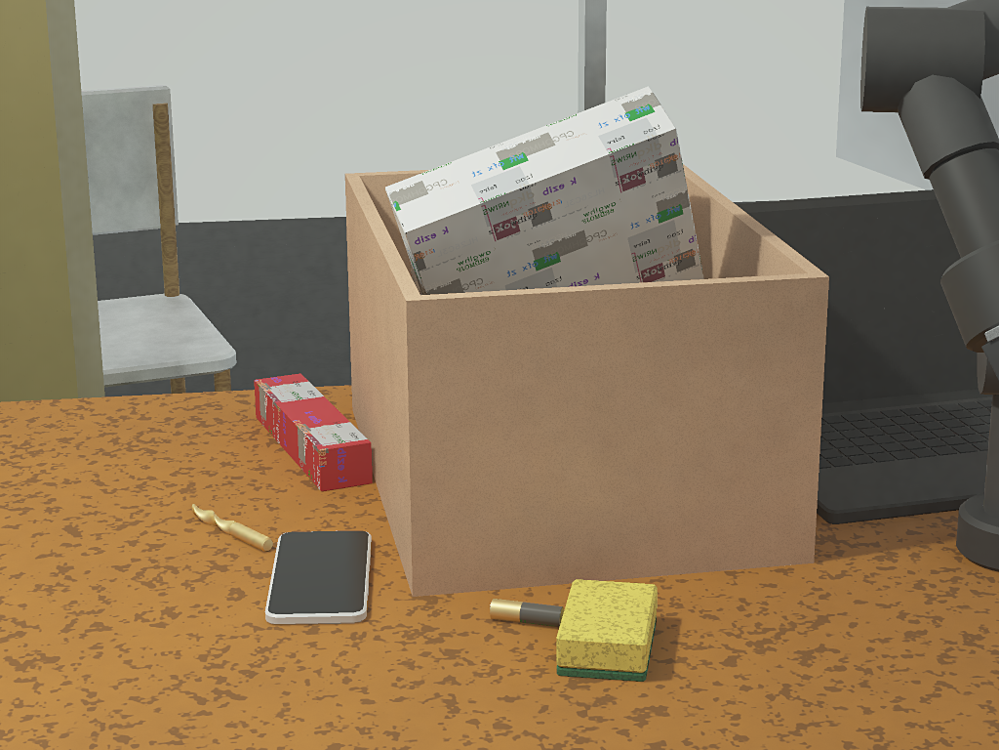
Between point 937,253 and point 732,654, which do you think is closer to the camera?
point 732,654

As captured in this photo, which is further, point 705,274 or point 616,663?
point 705,274

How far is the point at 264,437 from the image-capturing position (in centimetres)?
163.9

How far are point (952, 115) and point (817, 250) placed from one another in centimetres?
54.2

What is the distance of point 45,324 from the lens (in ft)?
7.814

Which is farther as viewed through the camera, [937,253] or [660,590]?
[937,253]

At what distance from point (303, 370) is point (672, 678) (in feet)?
11.004

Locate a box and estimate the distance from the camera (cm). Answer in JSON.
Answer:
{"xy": [556, 207], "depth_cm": 136.9}

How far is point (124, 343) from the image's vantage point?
10.543ft

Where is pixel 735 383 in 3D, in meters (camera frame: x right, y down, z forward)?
(0.167, 0.006, 1.327)

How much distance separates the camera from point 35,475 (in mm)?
1559

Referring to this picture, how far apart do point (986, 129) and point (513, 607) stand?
451 millimetres

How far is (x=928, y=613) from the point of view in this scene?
51.32 inches

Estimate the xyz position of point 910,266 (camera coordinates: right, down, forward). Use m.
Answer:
(0.369, -0.098, 1.675)

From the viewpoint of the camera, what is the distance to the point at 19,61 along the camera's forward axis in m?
2.273

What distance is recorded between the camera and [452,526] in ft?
4.337

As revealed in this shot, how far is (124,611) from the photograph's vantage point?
1313mm

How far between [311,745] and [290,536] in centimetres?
30.0
